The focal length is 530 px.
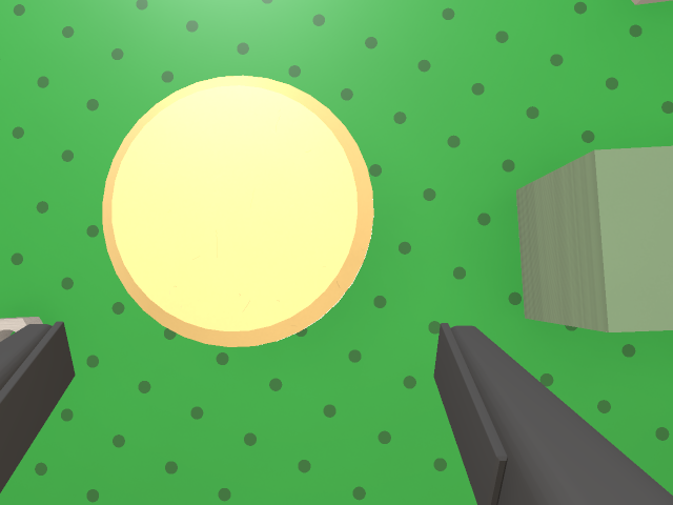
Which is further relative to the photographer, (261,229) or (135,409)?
(135,409)

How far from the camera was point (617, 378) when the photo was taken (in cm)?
24.3

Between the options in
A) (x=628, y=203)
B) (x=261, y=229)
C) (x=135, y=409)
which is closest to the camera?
(x=261, y=229)

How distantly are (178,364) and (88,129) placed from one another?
0.119 m

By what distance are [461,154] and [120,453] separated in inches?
8.19

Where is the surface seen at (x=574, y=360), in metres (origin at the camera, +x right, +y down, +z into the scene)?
(0.106, 0.048, 0.244)

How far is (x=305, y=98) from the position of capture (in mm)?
128

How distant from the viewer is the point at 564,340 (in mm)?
244

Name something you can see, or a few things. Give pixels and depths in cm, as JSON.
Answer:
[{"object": "block", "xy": [641, 240], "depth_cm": 17.4}, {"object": "can", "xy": [238, 210], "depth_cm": 12.3}]

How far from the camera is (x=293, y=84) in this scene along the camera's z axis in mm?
250

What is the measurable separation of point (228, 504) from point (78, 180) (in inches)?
6.50

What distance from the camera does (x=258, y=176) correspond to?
0.407 ft

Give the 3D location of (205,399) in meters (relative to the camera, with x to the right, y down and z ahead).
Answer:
(-0.060, 0.067, 0.241)

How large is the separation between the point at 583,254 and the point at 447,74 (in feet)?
0.362

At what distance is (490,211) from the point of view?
24.7 centimetres

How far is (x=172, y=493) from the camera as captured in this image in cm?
23.8

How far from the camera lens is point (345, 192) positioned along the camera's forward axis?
0.124 m

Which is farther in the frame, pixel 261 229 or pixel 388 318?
pixel 388 318
